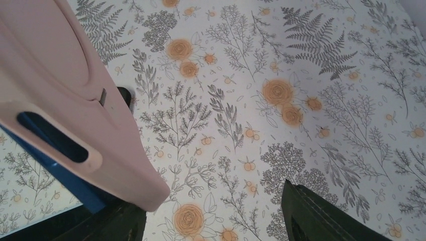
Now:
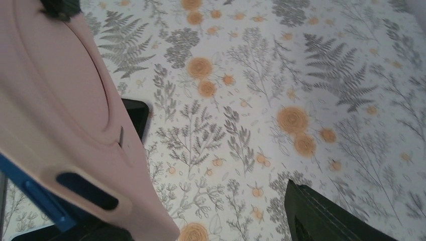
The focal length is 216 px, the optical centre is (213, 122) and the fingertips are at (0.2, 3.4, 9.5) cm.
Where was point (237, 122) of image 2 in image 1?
[222, 99]
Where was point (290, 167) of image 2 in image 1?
[280, 139]
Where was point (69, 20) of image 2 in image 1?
out of view
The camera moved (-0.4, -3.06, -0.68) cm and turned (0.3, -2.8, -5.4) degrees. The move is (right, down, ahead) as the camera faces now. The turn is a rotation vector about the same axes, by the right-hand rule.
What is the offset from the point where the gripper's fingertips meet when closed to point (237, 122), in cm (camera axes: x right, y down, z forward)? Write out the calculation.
In image 1: (222, 99)
Lens distortion: small
Without the rotation = (222, 99) rotated by (-0.3, 2.8, 5.4) degrees = (235, 102)
Disparity in y = 102 - 122 = -20 px
Pixels from centre = 102 - 122 = -20 px
Depth = (focal length × move down - pixels from centre × move ahead) / disparity = (216 × (-3.06) - (-20) × (-0.68)) / (-20) = (-660.96 - 13.6) / (-20) = -674.56 / (-20) = 33.7 cm
Right of the camera = (x - centre x) × depth / focal length = (237 - 213) × 33.7 / 216 = 3.7 cm
Down from the camera = (y - centre y) × depth / focal length = (122 - 122) × 33.7 / 216 = 0.0 cm
Offset = (right, down, depth) - fingertips = (3.7, 0.0, 33.7) - (0.2, 3.4, 9.5) = (3.5, -3.4, 24.2) cm
Between the fingers? no
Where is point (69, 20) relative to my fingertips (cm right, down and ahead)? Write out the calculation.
In image 1: out of view, so can't triangulate
Depth ≈ 7.7 cm
Right of the camera = (x - centre x) × depth / focal length = (69 - 213) × 7.7 / 216 = -5.1 cm
Down from the camera = (y - centre y) × depth / focal length = (20 - 122) × 7.7 / 216 = -3.6 cm
Offset = (right, down, depth) - fingertips = (-5.1, -3.6, 7.7) - (0.2, 3.4, 9.5) = (-5.3, -7.0, -1.8) cm
Between the fingers? no
